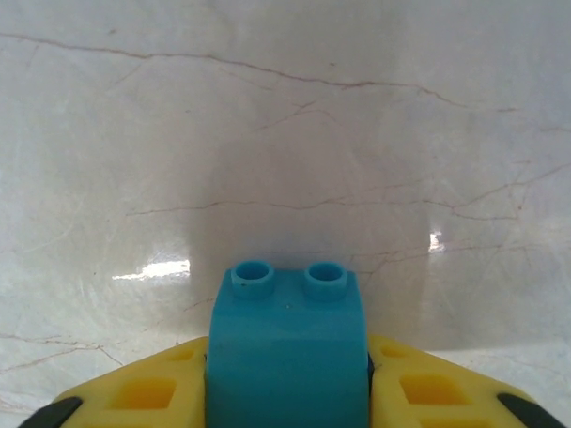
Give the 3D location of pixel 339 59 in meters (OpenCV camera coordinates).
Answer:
(0.010, -0.029, 0.070)

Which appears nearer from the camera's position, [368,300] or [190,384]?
[190,384]

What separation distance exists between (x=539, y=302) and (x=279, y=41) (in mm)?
84

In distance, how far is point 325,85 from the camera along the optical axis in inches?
2.84

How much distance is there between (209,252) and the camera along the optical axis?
0.293 ft

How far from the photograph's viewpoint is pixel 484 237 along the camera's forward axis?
8.2 centimetres

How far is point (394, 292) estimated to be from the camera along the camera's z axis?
3.53 inches

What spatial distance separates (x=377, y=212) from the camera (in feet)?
0.27

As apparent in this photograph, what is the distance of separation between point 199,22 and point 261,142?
25 millimetres

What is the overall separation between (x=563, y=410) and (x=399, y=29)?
10.8 centimetres

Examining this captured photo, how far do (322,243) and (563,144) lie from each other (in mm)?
52

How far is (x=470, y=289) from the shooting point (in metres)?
0.09

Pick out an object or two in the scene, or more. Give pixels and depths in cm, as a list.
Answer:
- blue brick [286,319]: 7.3 cm

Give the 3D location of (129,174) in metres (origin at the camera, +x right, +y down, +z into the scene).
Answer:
(-0.035, -0.009, 0.083)

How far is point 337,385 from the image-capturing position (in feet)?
0.23

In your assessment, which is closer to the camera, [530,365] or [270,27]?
[270,27]

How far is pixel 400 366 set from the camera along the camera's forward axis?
72 mm

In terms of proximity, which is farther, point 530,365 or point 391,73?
point 530,365
